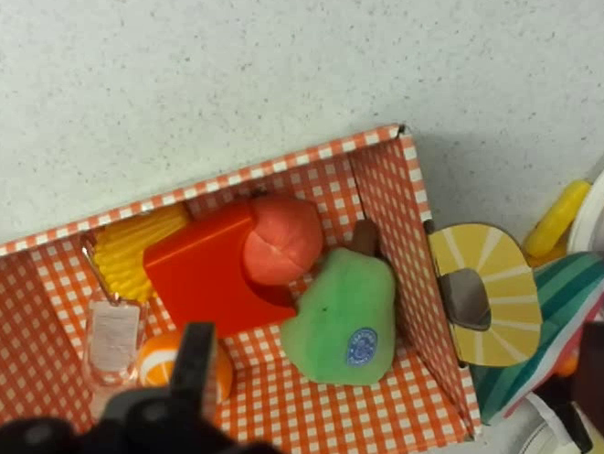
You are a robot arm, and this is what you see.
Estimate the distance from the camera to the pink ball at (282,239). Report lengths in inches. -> 14.4
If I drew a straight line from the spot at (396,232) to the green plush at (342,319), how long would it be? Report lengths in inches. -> 2.4
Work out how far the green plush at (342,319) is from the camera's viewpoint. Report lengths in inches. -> 15.0
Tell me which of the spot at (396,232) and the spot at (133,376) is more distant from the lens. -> spot at (133,376)
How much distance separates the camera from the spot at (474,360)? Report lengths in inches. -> 13.4
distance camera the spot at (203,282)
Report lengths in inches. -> 14.8
